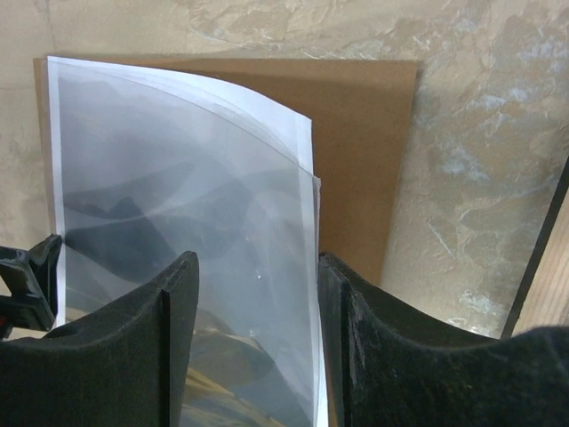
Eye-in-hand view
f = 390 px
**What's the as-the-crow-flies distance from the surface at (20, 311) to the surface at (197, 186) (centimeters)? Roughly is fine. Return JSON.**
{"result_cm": 16}

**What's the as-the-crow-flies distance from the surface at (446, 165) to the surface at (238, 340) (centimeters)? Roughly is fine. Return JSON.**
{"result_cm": 18}

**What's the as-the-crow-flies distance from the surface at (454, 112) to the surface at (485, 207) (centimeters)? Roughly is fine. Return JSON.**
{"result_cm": 5}

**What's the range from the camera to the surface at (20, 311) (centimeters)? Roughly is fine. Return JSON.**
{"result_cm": 26}

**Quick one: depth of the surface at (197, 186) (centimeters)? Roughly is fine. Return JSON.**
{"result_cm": 26}

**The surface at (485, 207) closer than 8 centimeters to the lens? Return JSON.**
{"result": false}

